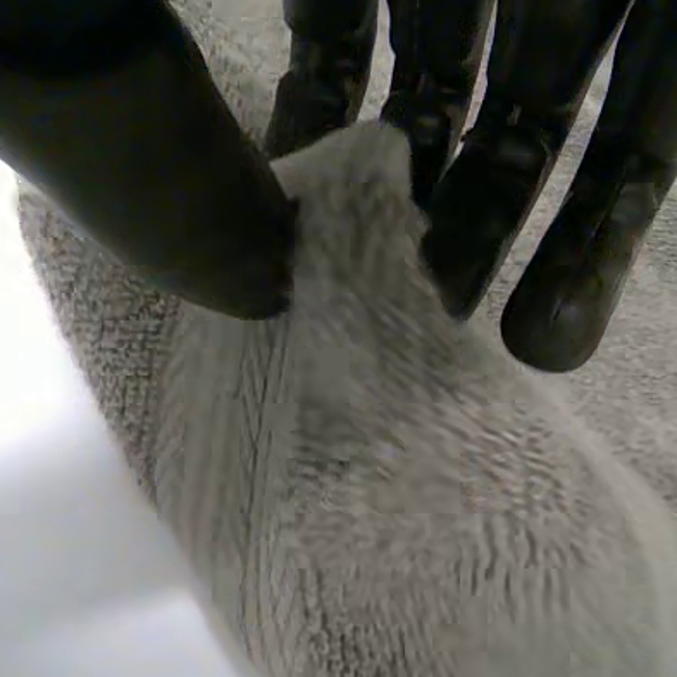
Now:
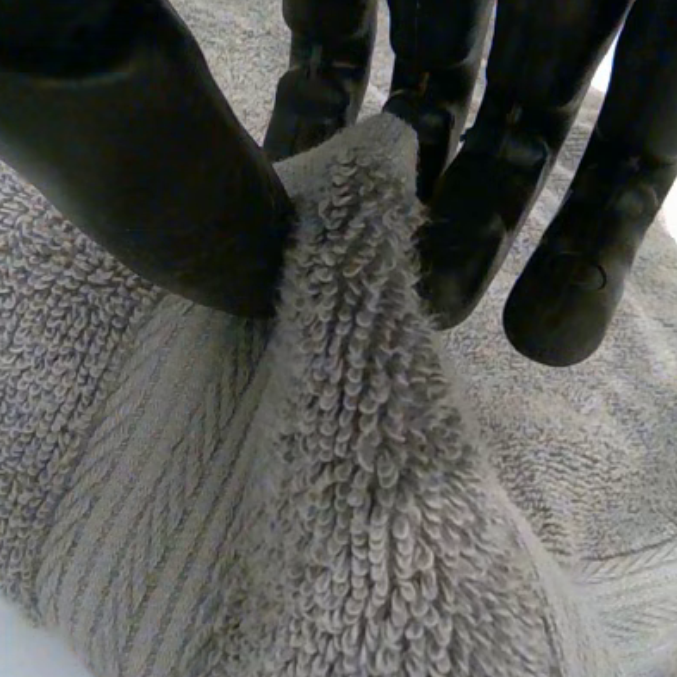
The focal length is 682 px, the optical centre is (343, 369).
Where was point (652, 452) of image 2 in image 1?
out of view
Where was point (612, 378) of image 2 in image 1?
out of view
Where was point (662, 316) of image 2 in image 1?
out of view
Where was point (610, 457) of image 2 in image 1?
out of view
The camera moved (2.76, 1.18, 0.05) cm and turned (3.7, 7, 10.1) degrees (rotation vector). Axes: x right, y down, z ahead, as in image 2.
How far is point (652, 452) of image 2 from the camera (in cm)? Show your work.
In image 1: out of view, so can't triangulate
Estimated depth ≈ 22.8 cm
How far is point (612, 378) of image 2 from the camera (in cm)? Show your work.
In image 1: out of view, so can't triangulate
Estimated depth ≈ 24.7 cm
